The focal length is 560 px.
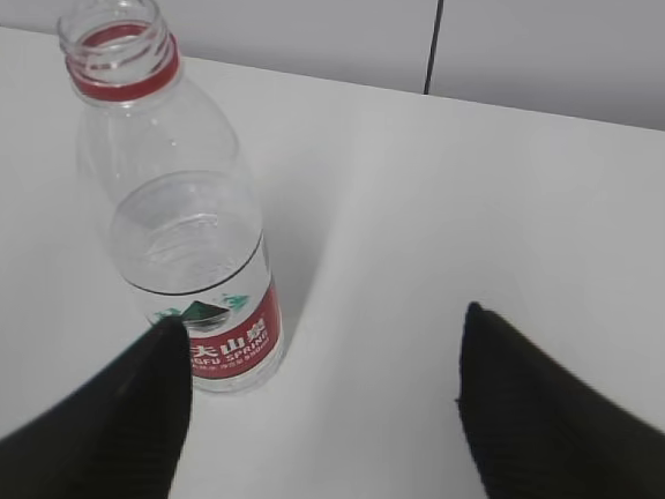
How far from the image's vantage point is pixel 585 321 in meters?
0.353

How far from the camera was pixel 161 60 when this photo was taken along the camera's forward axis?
0.577 ft

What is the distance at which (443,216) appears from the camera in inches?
15.78

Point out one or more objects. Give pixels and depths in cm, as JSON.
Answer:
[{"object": "bottle", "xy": [184, 223], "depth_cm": 20.8}]

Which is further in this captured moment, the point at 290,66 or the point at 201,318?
the point at 290,66

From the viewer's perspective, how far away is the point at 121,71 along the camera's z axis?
171 mm

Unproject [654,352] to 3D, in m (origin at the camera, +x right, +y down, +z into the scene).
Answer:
(0.190, 0.061, 0.341)

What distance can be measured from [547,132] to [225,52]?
290 mm

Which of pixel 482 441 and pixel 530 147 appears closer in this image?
pixel 482 441

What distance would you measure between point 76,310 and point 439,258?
0.238m

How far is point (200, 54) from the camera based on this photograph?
20.66 inches

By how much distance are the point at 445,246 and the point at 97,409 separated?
1.066ft

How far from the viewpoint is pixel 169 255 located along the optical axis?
0.707 feet

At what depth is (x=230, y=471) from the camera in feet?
1.015

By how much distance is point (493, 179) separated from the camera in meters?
0.419

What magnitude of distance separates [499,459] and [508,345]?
0.020 m

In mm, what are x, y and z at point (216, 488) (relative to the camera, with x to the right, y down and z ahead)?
(-61, 125, 305)
